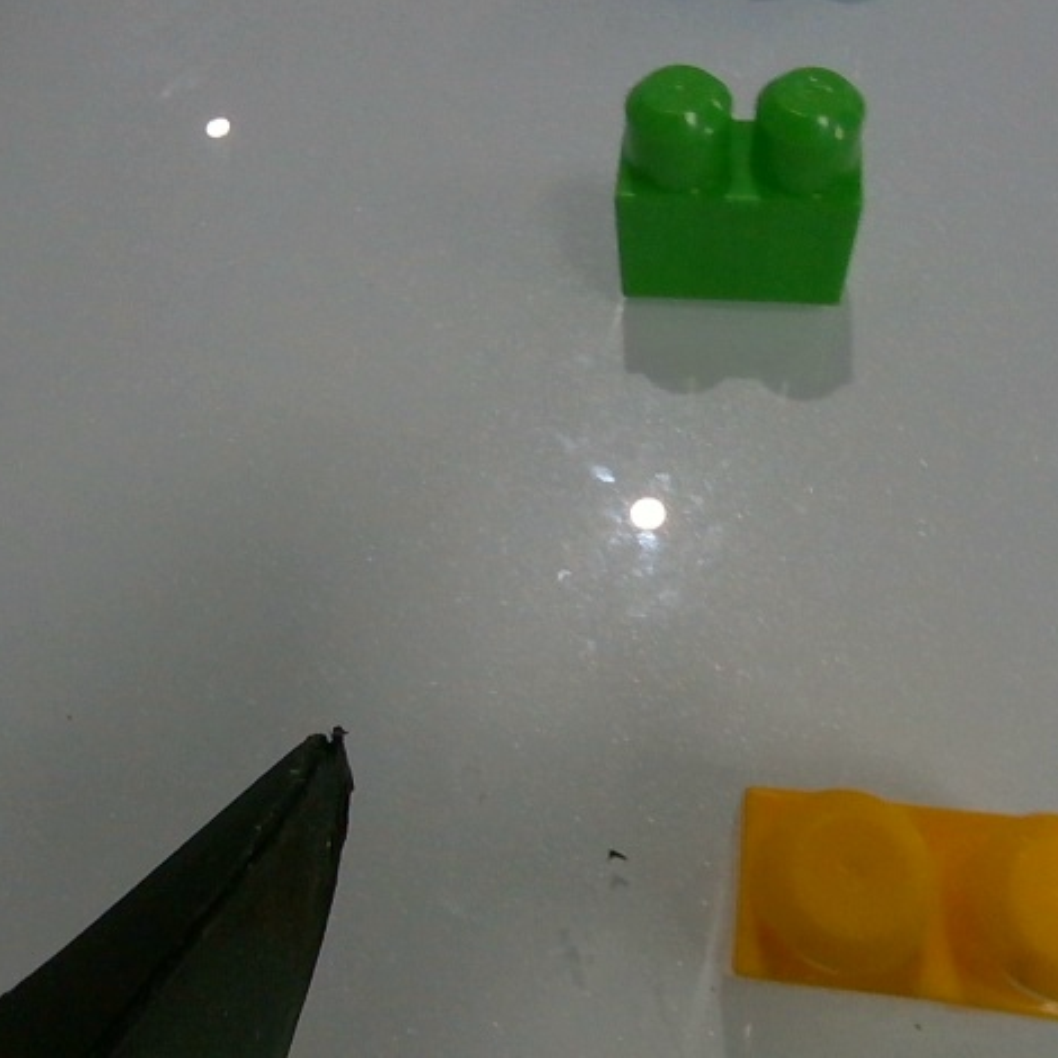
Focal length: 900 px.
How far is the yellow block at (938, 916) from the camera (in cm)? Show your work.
Actual size ≈ 3.0 cm
Endpoints: (928, 1000), (953, 808)
Apparent size = √((953 − 928)² + (1000 − 808)²) = 194 px
Depth = focal length × actual size / apparent size = 900 × 3.0 / 194 = 13.9 cm
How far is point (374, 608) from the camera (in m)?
0.224
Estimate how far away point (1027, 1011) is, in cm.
13.7
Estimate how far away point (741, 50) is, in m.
0.314
